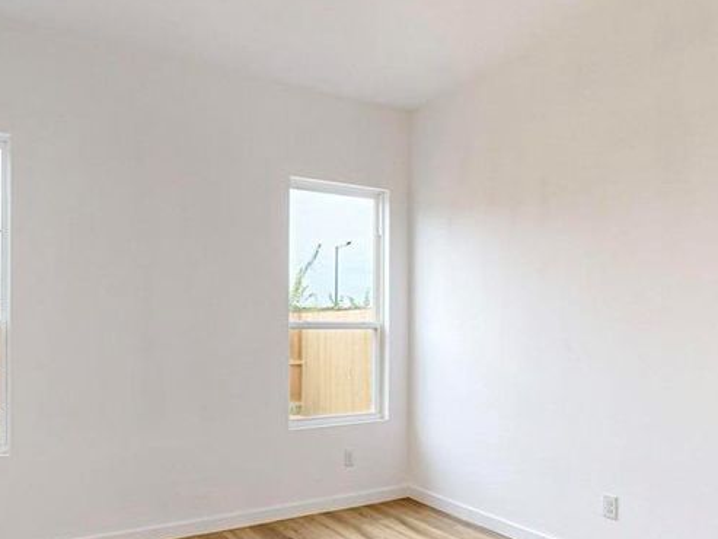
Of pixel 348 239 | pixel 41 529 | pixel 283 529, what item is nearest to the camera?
pixel 41 529

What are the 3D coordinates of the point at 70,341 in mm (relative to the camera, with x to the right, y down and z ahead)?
(-1577, 393, 3107)

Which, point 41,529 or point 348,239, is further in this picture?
point 348,239

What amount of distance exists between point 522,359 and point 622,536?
3.51ft

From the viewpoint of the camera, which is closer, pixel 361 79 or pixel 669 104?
pixel 669 104

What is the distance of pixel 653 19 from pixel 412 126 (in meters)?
1.76

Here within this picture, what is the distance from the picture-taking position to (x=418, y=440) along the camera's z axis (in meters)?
4.36

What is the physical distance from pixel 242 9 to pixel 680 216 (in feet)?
7.67

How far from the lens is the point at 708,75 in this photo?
9.70 feet

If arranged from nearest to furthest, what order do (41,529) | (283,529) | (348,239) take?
(41,529)
(283,529)
(348,239)

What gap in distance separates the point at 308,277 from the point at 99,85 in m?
1.75

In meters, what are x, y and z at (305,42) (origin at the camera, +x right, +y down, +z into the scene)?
(-0.33, -1.27, 3.53)

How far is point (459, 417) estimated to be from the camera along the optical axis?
4.06 m

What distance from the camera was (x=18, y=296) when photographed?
9.76ft

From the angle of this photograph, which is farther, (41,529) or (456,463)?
(456,463)

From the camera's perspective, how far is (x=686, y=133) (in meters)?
3.02

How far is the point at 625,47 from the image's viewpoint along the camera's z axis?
3.29 m

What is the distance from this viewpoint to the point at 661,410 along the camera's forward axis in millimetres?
2994

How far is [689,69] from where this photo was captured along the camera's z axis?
3.03 m

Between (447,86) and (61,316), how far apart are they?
285cm

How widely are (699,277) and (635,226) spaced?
402 millimetres

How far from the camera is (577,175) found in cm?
347

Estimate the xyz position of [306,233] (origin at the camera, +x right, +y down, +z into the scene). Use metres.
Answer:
(-0.38, -0.23, 4.17)
